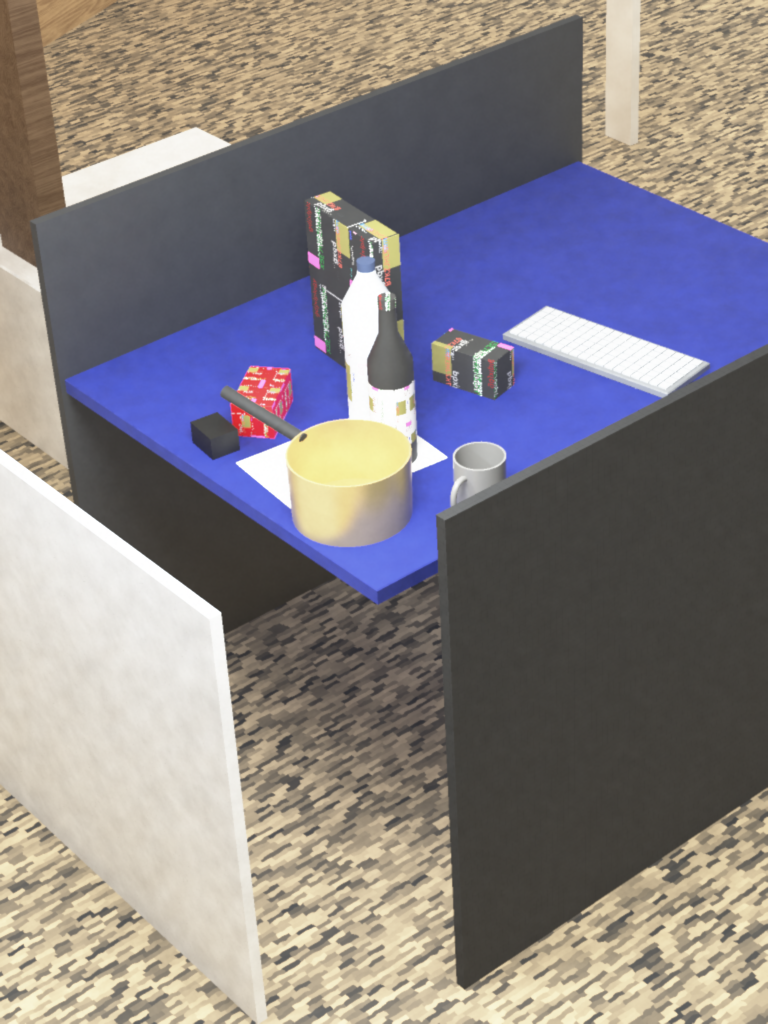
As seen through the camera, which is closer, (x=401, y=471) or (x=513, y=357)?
(x=401, y=471)

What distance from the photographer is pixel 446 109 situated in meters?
4.231

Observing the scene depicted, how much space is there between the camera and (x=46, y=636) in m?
3.606

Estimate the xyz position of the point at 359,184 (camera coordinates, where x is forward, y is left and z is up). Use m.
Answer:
(4.163, 0.047, 0.627)

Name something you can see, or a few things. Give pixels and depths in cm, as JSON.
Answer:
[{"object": "keyboard", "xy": [606, 352], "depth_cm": 384.4}, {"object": "bottle", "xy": [392, 375], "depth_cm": 349.7}]

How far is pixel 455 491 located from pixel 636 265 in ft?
3.091

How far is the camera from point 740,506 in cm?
353.5

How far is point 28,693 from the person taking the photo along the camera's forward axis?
148.69 inches

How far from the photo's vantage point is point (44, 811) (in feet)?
12.966

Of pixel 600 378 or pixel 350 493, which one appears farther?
pixel 600 378

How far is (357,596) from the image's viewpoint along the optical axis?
14.829 feet

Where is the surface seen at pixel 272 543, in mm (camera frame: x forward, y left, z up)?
(4415, 226, -64)

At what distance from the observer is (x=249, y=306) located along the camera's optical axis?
160.88 inches

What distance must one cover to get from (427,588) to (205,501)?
554mm

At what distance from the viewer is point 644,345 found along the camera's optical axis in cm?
385.8

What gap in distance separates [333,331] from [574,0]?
3.711 metres

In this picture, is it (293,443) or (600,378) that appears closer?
(293,443)

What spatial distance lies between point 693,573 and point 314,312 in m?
0.860
